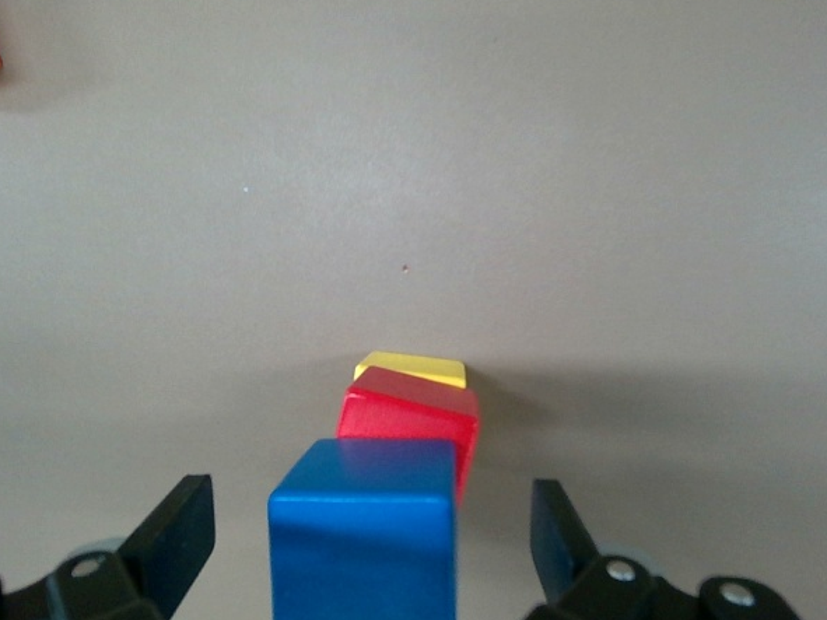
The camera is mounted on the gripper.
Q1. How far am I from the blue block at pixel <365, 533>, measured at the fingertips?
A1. That's about 25 mm.

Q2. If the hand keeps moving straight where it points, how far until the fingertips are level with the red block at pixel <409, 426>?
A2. The red block at pixel <409, 426> is 28 mm ahead.

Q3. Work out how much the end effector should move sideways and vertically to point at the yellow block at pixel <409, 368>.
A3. Roughly 9 mm right and 15 mm up.

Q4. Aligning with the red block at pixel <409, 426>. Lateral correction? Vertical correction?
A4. Go 9 mm right and 10 mm up.

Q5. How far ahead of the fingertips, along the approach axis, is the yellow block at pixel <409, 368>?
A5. 91 mm from the fingertips.

